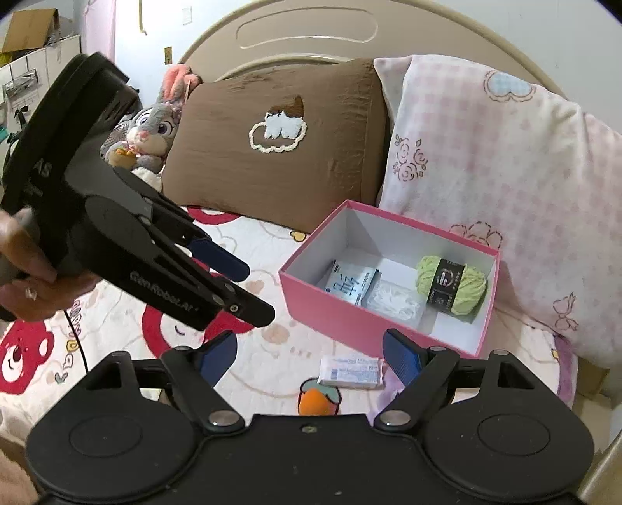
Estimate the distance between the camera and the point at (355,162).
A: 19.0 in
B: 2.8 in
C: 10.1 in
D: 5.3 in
A
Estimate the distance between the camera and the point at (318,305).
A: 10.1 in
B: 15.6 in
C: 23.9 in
B
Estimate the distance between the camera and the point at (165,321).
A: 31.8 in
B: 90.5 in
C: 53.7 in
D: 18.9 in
D
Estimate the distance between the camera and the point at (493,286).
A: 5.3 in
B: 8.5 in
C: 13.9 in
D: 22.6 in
C
